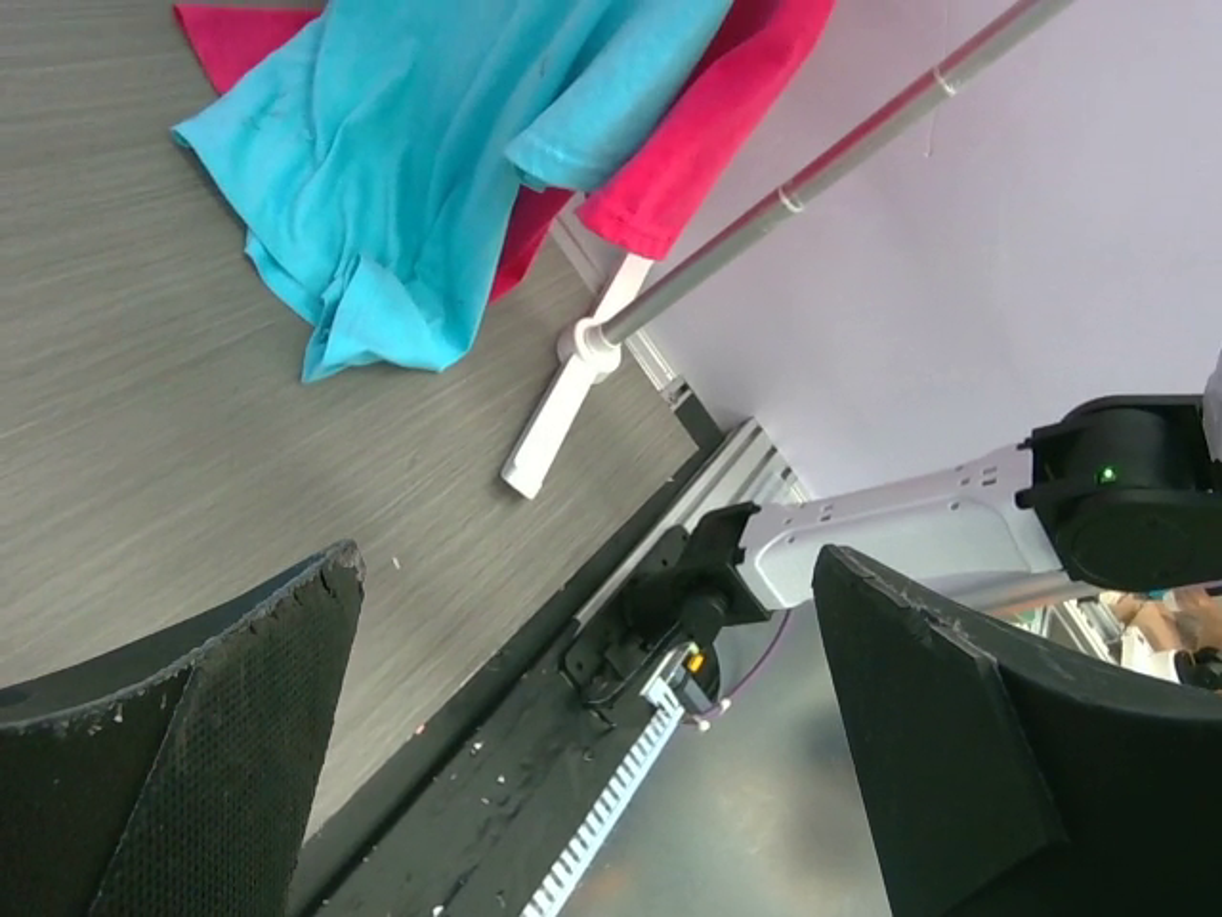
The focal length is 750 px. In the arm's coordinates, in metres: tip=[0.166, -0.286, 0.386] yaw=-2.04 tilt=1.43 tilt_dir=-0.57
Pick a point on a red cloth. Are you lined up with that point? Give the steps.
Red cloth: at (642, 209)
Spot straight below the gripper: (184, 766)
Offset right in the image ≈ 0.105 m
Offset up in the image ≈ 0.262 m
Image right, in the arm's axes = (cos(yaw), sin(yaw)) = (cos(-2.04), sin(-2.04)) = (-0.452, -0.892)
Image up, in the arm's axes = (-sin(yaw), cos(yaw)) = (0.892, -0.452)
Move = offset right · image right + offset up · image up = 0.105 · (-0.452, -0.892) + 0.262 · (0.892, -0.452) = (0.186, -0.212) m
Target = tip + move = (0.166, -0.286) + (0.186, -0.212) = (0.352, -0.498) m
Distance to move = √(0.186² + (-0.212)²) = 0.282 m
Lined up (within 0.02 m)? 0.282 ≥ 0.02, so no
